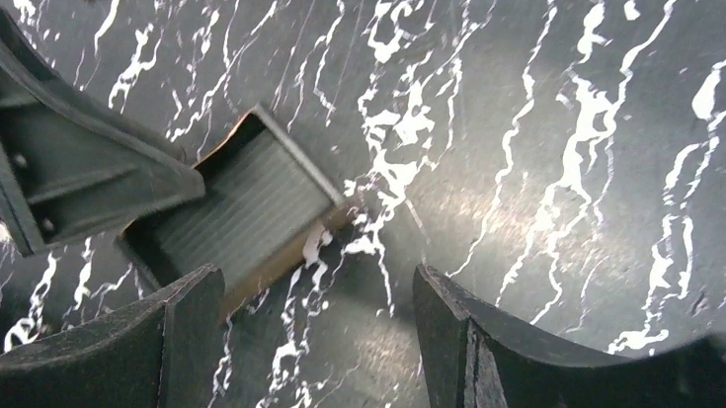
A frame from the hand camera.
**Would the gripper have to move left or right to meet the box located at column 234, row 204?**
Left.

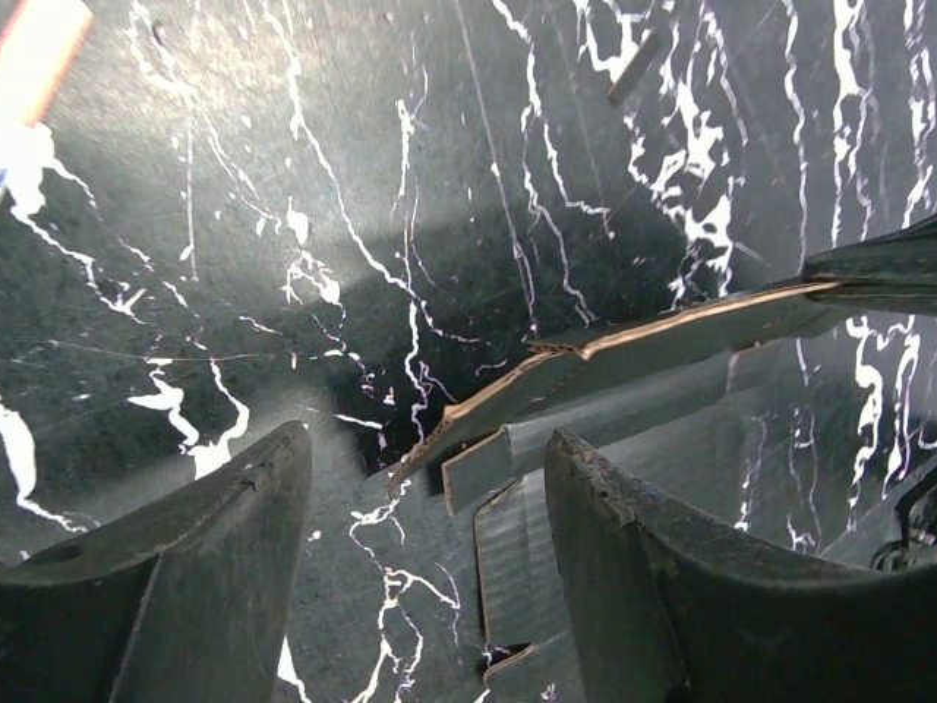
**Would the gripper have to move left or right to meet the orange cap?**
Left.

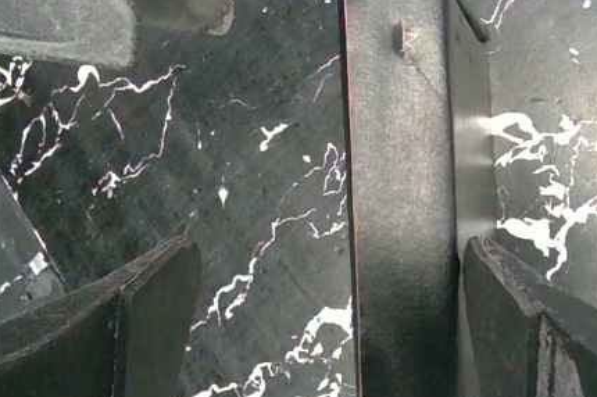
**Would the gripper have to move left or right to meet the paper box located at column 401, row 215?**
Right.

